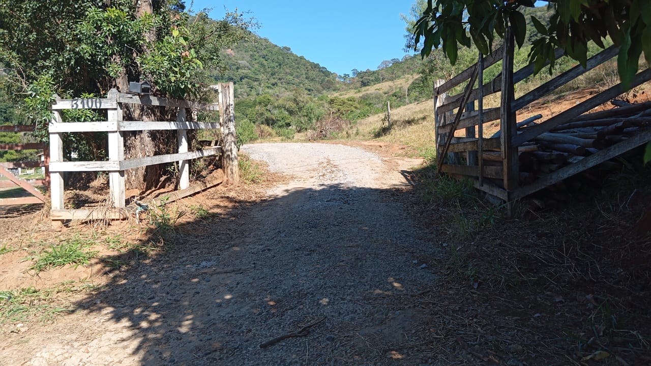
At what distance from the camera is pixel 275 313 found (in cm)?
378

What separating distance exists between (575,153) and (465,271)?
6.25 ft

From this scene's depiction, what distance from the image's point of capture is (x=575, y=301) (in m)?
3.60

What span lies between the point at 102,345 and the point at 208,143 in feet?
23.1

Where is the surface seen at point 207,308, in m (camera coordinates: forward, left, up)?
(3.98, 1.07, -1.13)

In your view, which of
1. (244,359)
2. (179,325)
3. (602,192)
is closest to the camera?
(244,359)

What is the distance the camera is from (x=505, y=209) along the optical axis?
214 inches

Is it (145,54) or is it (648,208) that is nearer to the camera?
(648,208)

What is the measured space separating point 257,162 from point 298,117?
23866mm

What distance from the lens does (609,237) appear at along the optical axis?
4211 millimetres

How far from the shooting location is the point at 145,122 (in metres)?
6.86

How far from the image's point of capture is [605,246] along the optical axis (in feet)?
13.6

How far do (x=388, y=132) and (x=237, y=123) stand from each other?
1129cm

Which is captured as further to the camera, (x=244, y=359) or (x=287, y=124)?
(x=287, y=124)

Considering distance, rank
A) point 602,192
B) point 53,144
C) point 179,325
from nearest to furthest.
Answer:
point 179,325 → point 602,192 → point 53,144

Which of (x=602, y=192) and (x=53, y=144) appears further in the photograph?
(x=53, y=144)

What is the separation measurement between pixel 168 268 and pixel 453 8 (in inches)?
165

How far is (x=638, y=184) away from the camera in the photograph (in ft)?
15.1

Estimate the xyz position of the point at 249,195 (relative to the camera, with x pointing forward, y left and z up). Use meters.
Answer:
(8.71, 1.50, -0.26)

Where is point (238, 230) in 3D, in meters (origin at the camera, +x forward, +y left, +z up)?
(6.54, 1.29, -0.70)

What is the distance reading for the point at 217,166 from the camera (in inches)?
401

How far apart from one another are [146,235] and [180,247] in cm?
65

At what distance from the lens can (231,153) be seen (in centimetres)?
938
